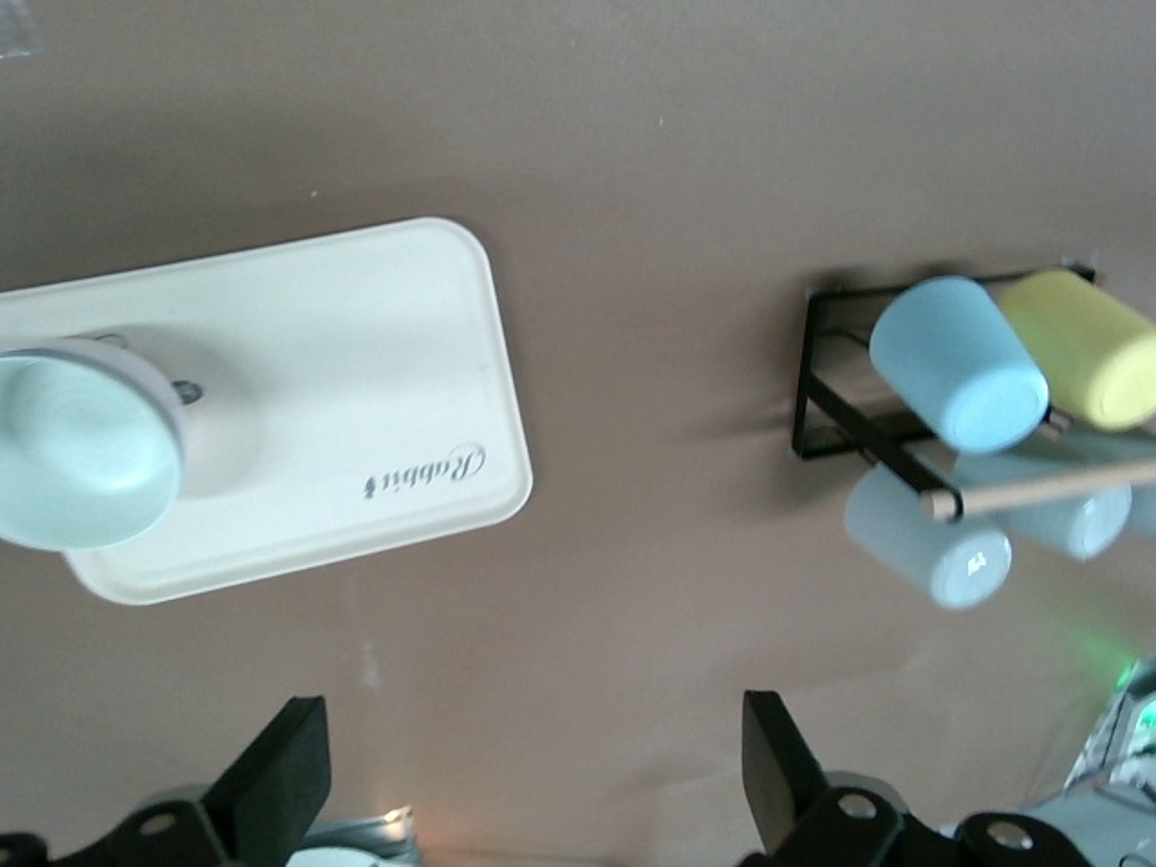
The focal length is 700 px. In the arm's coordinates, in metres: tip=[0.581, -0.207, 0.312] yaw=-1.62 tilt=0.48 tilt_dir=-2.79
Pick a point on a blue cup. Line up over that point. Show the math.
Blue cup: at (960, 360)
Going straight down, the gripper lands at: (462, 289)
Gap right in the image ≈ 0.252 m
Gap up in the image ≈ -0.015 m
Image right, in the arm's axes = (cos(yaw), sin(yaw)) = (cos(-1.62), sin(-1.62)) = (-0.049, -0.999)
Image up, in the arm's axes = (-sin(yaw), cos(yaw)) = (0.999, -0.049)
Move = gap right × image right + gap up × image up = 0.252 × (-0.049, -0.999) + (-0.015) × (0.999, -0.049) = (-0.027, -0.251) m
Target = tip + move = (0.581, -0.207) + (-0.027, -0.251) = (0.554, -0.458) m
Distance to move = √((-0.027)² + (-0.251)²) = 0.252 m
Lined up before the move (within 0.02 m)? 0.252 ≥ 0.02, so no
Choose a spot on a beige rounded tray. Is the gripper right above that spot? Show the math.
Beige rounded tray: at (360, 398)
Going straight down, the gripper lands at: (462, 289)
Gap right in the image ≈ -0.073 m
Gap up in the image ≈ -0.067 m
Image right, in the arm's axes = (cos(yaw), sin(yaw)) = (cos(-1.62), sin(-1.62)) = (-0.049, -0.999)
Image up, in the arm's axes = (-sin(yaw), cos(yaw)) = (0.999, -0.049)
Move = gap right × image right + gap up × image up = -0.073 × (-0.049, -0.999) + (-0.067) × (0.999, -0.049) = (-0.063, 0.076) m
Target = tip + move = (0.581, -0.207) + (-0.063, 0.076) = (0.518, -0.131) m
Distance to move = √((-0.063)² + 0.076²) = 0.099 m
Lined up (within 0.02 m)? 0.099 ≥ 0.02, so no
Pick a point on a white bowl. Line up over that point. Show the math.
White bowl: at (80, 443)
Going straight down, the gripper lands at: (462, 289)
Gap right in the image ≈ -0.235 m
Gap up in the image ≈ -0.069 m
Image right, in the arm's axes = (cos(yaw), sin(yaw)) = (cos(-1.62), sin(-1.62)) = (-0.049, -0.999)
Image up, in the arm's axes = (-sin(yaw), cos(yaw)) = (0.999, -0.049)
Move = gap right × image right + gap up × image up = -0.235 × (-0.049, -0.999) + (-0.069) × (0.999, -0.049) = (-0.057, 0.238) m
Target = tip + move = (0.581, -0.207) + (-0.057, 0.238) = (0.524, 0.031) m
Distance to move = √((-0.057)² + 0.238²) = 0.245 m
Lined up before the move (within 0.02 m)? 0.245 ≥ 0.02, so no
